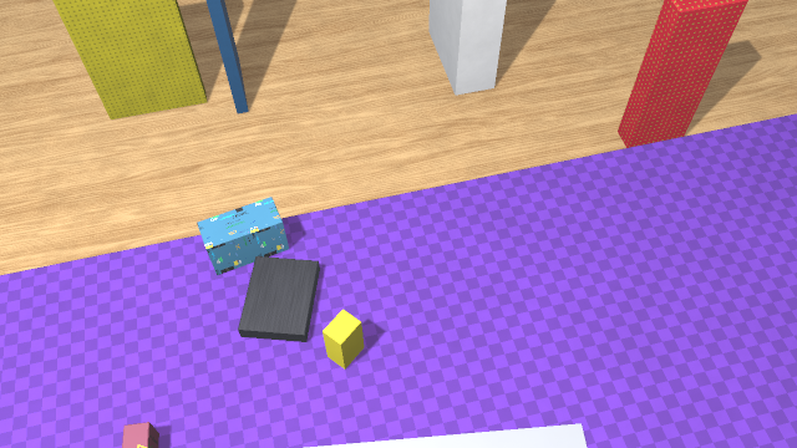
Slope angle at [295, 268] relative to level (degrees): 0
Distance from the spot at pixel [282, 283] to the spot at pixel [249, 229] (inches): 3
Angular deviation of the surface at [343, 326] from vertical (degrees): 90
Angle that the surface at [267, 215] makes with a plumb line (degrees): 90
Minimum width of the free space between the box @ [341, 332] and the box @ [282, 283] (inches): 1
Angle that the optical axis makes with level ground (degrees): 55
